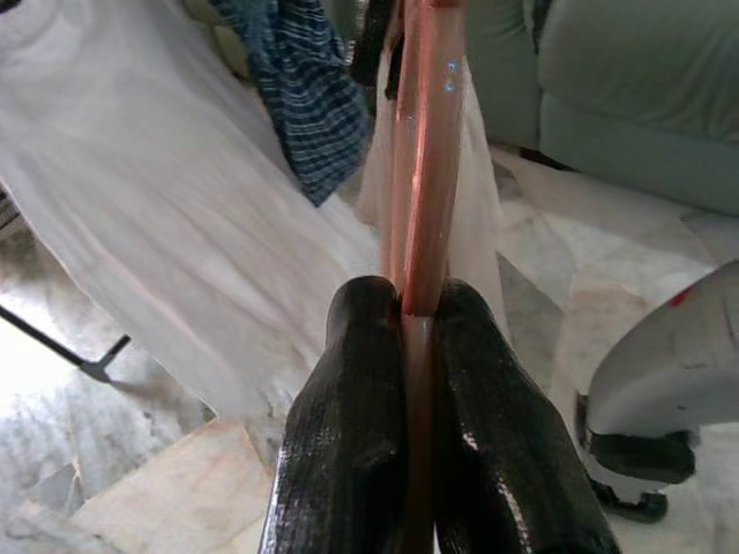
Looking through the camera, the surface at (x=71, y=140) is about 32.7 cm away.
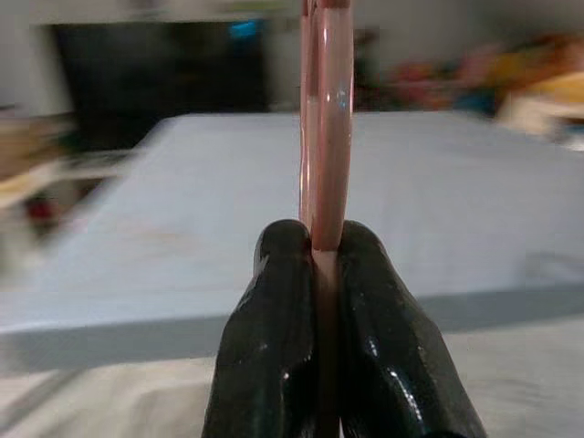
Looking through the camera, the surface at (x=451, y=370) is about 5.9 cm away.
